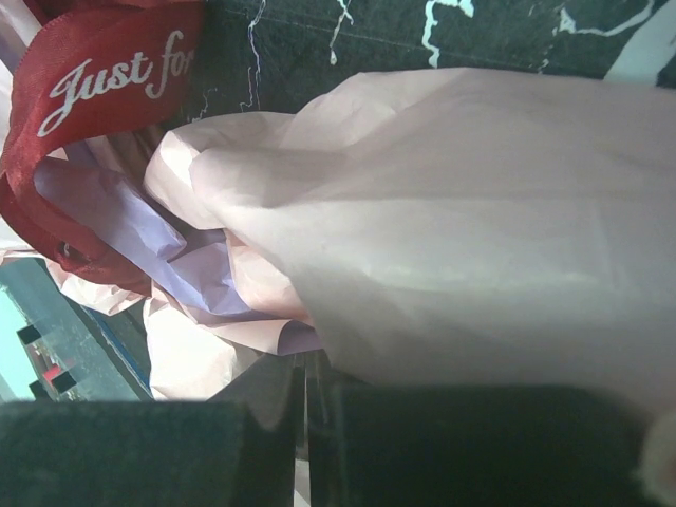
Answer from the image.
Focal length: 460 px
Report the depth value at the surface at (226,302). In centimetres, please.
12.3
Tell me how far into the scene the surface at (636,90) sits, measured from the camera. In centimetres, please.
6.6
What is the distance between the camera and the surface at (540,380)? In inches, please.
2.4
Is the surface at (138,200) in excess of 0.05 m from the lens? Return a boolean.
True
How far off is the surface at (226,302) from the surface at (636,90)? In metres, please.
0.099
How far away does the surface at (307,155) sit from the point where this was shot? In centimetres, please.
8.4
